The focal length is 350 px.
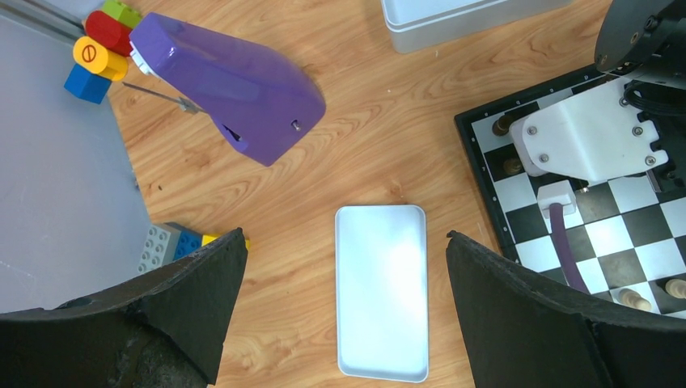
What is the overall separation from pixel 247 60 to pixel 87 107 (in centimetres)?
34.7

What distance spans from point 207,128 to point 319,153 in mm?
158

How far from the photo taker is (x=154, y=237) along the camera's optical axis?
42.5 cm

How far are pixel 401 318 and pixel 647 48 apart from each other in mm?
318

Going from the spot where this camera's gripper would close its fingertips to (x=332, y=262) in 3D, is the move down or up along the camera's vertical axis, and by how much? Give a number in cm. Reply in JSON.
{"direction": "down", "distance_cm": 5.8}

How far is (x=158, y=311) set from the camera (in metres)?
0.079

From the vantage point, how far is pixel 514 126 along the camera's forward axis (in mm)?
248

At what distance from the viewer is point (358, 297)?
395 millimetres

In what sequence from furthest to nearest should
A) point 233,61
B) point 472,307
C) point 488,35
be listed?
1. point 488,35
2. point 233,61
3. point 472,307

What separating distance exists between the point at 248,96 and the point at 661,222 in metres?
0.386

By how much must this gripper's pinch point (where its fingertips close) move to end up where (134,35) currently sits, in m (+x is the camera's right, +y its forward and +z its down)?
(-0.146, 0.089, -0.129)

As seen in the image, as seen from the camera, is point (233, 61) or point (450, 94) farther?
point (450, 94)

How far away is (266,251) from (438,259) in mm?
204

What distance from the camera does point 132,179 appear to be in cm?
51.3

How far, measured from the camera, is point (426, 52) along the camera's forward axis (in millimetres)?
384

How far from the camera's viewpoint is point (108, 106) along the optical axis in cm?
52.8

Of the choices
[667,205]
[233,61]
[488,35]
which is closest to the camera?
[233,61]

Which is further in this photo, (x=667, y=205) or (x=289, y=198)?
(x=289, y=198)

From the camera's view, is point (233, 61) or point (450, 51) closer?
point (233, 61)

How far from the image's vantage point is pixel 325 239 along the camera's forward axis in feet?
1.346

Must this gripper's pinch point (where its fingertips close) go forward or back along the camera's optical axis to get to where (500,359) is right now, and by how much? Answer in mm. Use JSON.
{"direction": "back", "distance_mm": 51}

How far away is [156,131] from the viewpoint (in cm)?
47.4

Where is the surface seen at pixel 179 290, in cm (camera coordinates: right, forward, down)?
(-4.3, 8.9, 2.4)

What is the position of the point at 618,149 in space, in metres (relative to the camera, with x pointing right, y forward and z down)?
(0.163, 0.209, -0.029)

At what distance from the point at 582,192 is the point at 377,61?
0.251 meters

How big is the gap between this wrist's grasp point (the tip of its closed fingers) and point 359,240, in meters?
0.249

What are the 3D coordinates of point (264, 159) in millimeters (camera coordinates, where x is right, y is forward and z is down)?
(-99, 410, -44)
